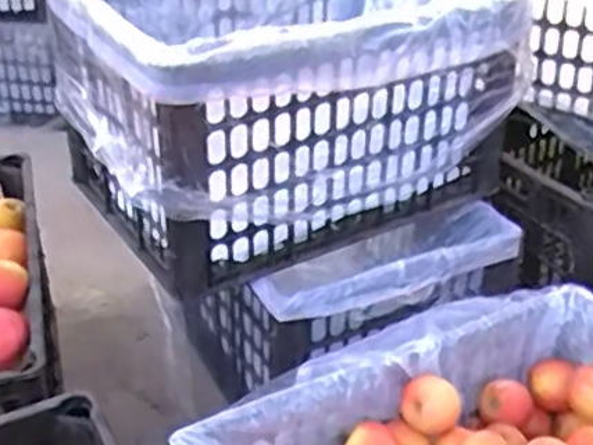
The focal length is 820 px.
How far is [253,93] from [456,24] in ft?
0.835

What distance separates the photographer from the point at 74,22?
0.882 metres

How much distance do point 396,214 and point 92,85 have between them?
0.401 meters

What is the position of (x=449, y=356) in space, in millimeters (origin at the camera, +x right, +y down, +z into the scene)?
(160, 140, 864)

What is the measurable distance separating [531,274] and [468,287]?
166 mm

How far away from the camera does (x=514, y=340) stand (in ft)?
2.976

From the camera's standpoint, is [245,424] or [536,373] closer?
[245,424]

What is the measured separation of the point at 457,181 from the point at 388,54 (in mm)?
273

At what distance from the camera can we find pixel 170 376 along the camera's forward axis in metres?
1.210

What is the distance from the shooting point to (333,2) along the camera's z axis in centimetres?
121.6

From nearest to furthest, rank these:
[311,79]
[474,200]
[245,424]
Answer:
[245,424] < [311,79] < [474,200]

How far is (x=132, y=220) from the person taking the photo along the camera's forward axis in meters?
1.002

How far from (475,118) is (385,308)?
265 mm

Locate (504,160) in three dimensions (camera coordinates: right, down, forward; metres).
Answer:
(0.281, -0.083, 1.103)

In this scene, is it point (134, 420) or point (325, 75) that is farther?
point (134, 420)

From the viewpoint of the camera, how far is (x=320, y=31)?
0.816m

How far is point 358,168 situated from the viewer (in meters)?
0.957

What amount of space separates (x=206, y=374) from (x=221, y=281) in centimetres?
32.9

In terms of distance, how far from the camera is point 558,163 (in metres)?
1.457

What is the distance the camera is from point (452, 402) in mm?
833

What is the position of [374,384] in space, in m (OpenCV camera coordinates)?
(0.076, 0.158, 0.810)

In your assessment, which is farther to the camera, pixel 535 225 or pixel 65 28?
pixel 535 225

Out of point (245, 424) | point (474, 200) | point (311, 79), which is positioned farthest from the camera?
point (474, 200)
